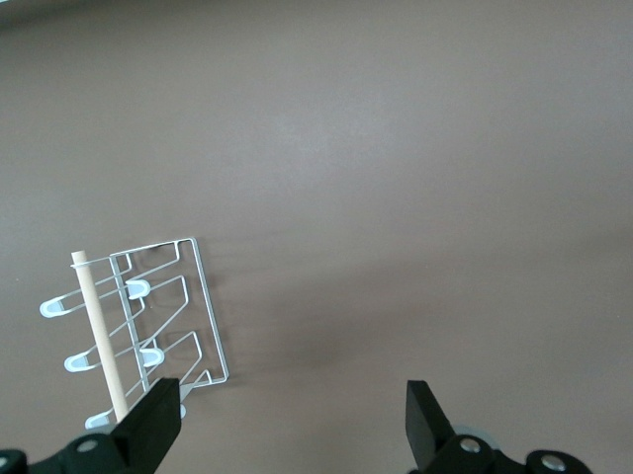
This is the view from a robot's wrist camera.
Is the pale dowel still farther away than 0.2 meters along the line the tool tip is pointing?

Yes

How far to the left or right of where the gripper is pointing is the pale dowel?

Approximately 0.241 meters to the left.

